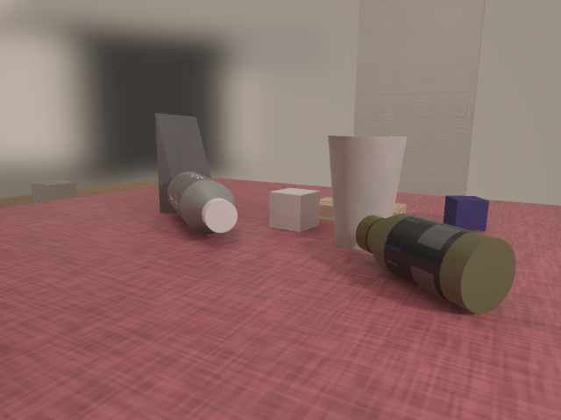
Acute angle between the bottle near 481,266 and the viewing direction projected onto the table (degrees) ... 25
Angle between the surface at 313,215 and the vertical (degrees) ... 0
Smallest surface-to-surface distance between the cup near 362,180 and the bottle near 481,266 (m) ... 0.020
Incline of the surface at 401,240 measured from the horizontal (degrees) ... 62
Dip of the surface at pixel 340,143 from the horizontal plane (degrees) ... 84
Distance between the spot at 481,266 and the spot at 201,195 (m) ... 0.247
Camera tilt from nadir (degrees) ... 79
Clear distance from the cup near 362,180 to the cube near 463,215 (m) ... 0.095
